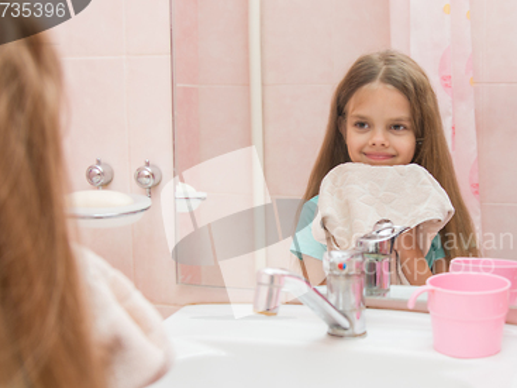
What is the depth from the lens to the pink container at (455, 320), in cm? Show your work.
Edge pixels: (407, 307), (508, 307)
Actual span parallel to the image plane ≈ 14.4 cm
Span in pixels = 508 − 407 = 101 px
Focal length ≈ 580 px
Depth = focal length × actual span ÷ span in pixels = 580 × 14.4 ÷ 101 = 82.7 cm
